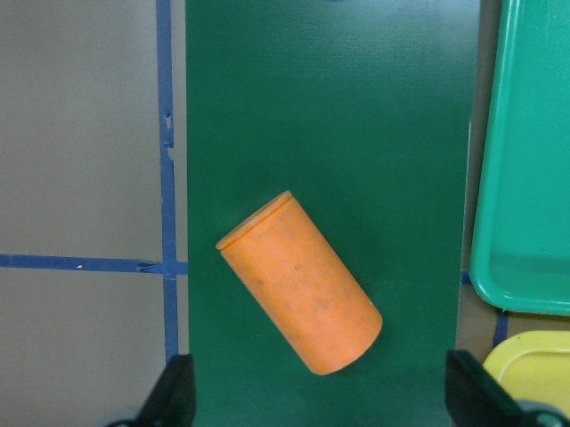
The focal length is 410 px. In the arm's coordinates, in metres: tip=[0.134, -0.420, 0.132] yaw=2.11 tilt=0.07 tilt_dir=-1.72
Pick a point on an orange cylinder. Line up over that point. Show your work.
Orange cylinder: pixel (303, 285)
Going straight down, the gripper lands at: (316, 333)
Error right in the picture ~ -0.006 m
Error up in the picture ~ 0.023 m
Picture right, in the arm's axes = (cos(yaw), sin(yaw)) = (cos(2.11), sin(2.11)) = (-0.513, 0.858)
Picture up, in the arm's axes = (-sin(yaw), cos(yaw)) = (-0.858, -0.513)
Move = error right * picture right + error up * picture up = -0.006 * (-0.513, 0.858) + 0.023 * (-0.858, -0.513) = (-0.017, -0.017) m
New position = tip + move = (0.134, -0.420) + (-0.017, -0.017) = (0.117, -0.437) m
Length of the move = sqrt((-0.017)**2 + (-0.017)**2) = 0.024 m
Lined up to begin with (within 0.02 m)? 0.024 >= 0.02, so no
